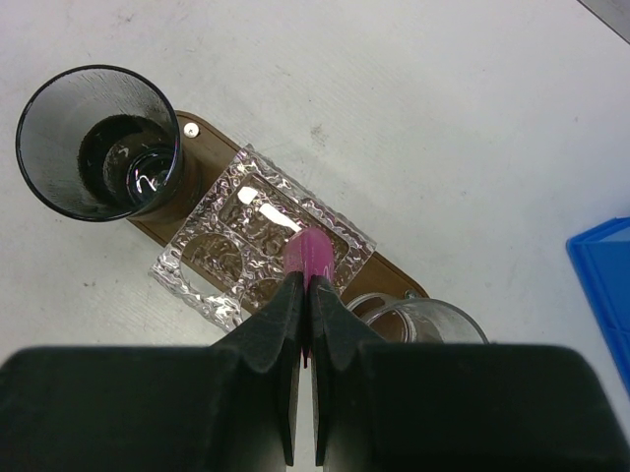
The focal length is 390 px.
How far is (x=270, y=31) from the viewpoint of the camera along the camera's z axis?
0.34 metres

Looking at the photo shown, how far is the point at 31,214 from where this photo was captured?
12.73 inches

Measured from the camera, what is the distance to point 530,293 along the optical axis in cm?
35.0

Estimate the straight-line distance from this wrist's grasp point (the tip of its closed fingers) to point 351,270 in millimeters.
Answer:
86

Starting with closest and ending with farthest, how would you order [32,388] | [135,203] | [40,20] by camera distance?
[32,388] < [135,203] < [40,20]

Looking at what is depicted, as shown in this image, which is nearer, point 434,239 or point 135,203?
point 135,203

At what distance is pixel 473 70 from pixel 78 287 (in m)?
0.40

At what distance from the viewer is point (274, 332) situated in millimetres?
88

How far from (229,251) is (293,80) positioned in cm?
18.8

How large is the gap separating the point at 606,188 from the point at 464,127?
0.485ft

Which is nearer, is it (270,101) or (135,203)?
(135,203)

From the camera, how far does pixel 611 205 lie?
1.174 ft

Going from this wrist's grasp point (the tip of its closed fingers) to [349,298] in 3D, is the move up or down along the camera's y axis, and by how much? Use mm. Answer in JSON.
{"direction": "down", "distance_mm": 33}

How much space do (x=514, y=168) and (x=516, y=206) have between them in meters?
0.04

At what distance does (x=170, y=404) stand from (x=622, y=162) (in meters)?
0.46

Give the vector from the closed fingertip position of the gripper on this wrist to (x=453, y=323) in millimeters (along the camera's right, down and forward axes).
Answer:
(83, 32, 72)

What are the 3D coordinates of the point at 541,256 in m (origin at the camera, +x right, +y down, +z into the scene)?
(0.210, 0.020, 0.352)

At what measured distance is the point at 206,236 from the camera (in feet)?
0.75

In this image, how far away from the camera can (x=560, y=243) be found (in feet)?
1.16

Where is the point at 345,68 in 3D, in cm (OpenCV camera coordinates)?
(2.9, -14.9, 34.6)

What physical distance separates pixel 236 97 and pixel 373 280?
0.20 m

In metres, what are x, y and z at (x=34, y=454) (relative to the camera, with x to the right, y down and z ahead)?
(-0.020, 0.016, 0.028)

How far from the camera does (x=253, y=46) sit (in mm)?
341

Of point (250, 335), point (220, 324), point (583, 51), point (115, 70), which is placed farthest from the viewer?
point (583, 51)

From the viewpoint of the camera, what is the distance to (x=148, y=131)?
0.836 feet

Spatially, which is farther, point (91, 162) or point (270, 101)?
point (270, 101)

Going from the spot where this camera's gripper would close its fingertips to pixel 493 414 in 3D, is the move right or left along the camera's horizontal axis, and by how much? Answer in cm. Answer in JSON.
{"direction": "right", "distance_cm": 1.7}
